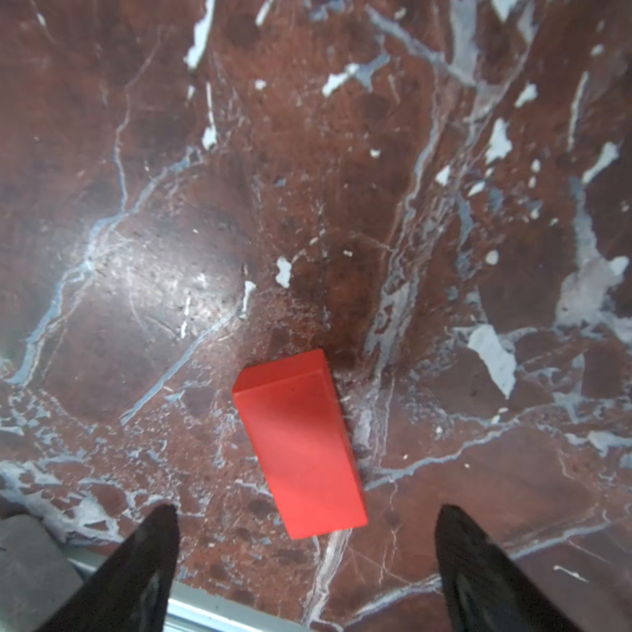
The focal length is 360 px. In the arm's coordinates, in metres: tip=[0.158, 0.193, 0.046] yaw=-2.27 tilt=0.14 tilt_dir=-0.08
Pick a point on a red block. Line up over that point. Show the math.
Red block: at (282, 393)
Going straight down, the gripper lands at: (304, 455)
Offset right in the picture ≈ -0.007 m
Offset up in the picture ≈ 0.022 m
Picture right, in the arm's axes = (cos(yaw), sin(yaw)) = (cos(-2.27), sin(-2.27)) = (-0.644, -0.765)
Picture up, in the arm's axes = (-sin(yaw), cos(yaw)) = (0.765, -0.644)
Move = offset right * picture right + offset up * picture up = -0.007 * (-0.644, -0.765) + 0.022 * (0.765, -0.644) = (0.021, -0.009) m
Goal = tip + move = (0.158, 0.193) + (0.021, -0.009) = (0.179, 0.184) m
Length of the move = sqrt(0.021^2 + (-0.009)^2) = 0.023 m
Lined up before moving (within 0.02 m)? 0.023 >= 0.02, so no
